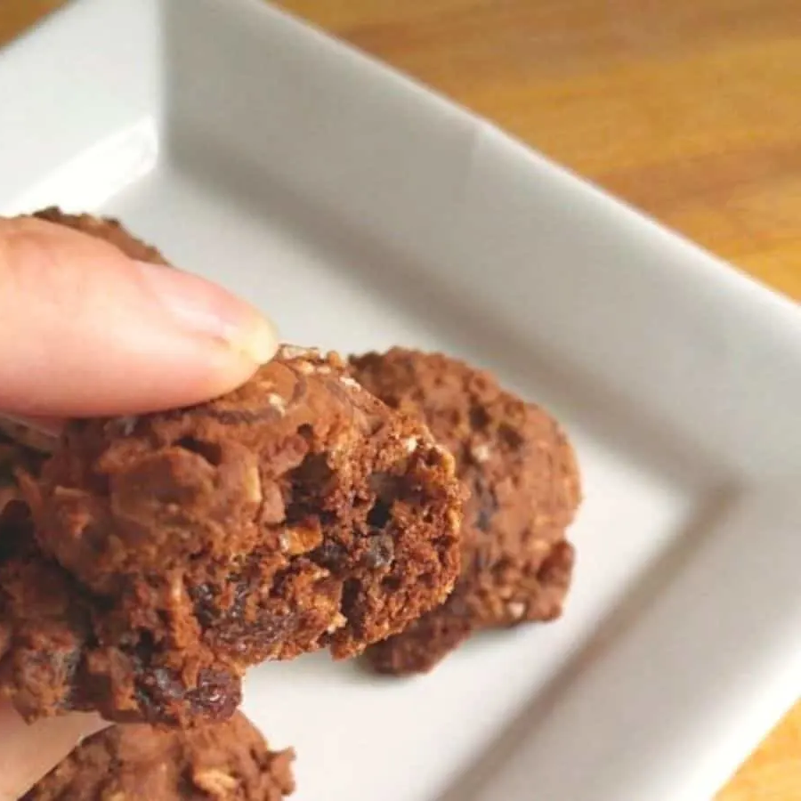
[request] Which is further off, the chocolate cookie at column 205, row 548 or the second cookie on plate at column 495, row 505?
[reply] second cookie on plate
